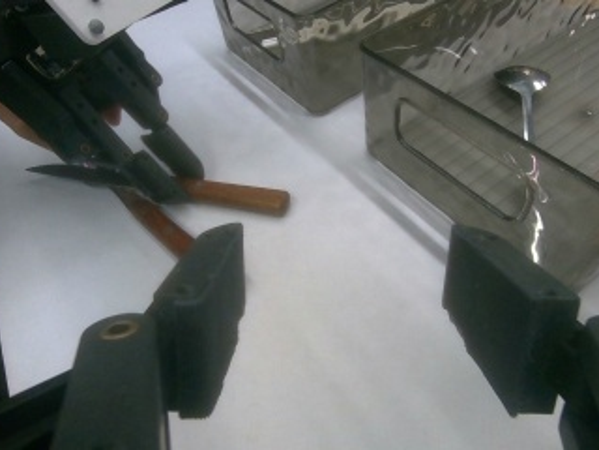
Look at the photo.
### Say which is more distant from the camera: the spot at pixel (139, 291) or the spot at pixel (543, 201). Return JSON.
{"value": "spot at pixel (139, 291)"}

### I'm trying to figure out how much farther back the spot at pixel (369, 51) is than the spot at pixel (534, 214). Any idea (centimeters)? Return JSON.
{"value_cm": 4.1}

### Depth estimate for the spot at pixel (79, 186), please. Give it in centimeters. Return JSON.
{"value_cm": 29.5}

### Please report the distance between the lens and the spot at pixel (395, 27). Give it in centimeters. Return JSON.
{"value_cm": 22.5}

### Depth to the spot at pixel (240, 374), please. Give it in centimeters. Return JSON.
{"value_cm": 19.6}

